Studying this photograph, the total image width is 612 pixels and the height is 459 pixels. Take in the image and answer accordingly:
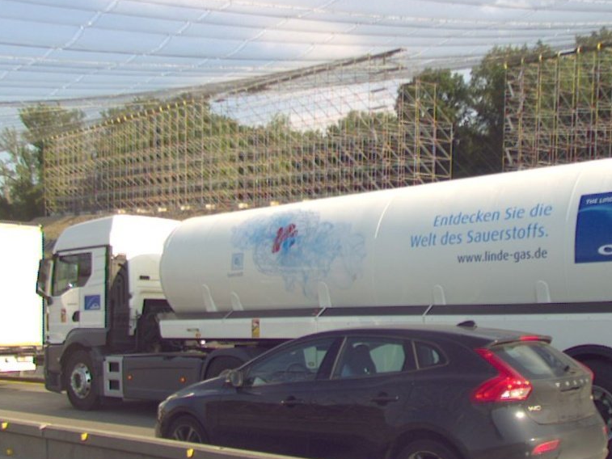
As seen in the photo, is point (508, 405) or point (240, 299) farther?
point (240, 299)

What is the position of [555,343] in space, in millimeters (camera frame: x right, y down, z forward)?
(1608, 714, 5114)

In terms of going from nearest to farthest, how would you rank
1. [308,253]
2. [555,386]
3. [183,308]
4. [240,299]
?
1. [555,386]
2. [308,253]
3. [240,299]
4. [183,308]

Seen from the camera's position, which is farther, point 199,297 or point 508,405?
point 199,297

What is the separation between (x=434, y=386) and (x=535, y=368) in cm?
74

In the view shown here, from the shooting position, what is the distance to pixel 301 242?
35.8 feet

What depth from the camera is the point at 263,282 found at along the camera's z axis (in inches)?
445

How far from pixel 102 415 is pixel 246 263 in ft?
12.8

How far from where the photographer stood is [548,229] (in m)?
8.52

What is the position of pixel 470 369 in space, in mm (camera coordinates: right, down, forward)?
(1163, 961, 5581)

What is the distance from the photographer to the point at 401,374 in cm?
629

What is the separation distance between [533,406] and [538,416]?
7cm

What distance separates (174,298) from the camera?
1295 cm

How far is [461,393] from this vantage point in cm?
537

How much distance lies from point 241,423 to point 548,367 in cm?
292

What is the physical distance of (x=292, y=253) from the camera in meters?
10.9

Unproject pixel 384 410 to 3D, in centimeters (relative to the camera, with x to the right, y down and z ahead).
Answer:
(58, 130, 582)

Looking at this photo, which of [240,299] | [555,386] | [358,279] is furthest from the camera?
[240,299]

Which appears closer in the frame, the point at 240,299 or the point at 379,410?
the point at 379,410

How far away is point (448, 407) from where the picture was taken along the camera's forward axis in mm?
5403

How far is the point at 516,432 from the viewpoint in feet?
17.0

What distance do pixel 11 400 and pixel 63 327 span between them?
3180mm

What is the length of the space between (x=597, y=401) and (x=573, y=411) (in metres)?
0.16
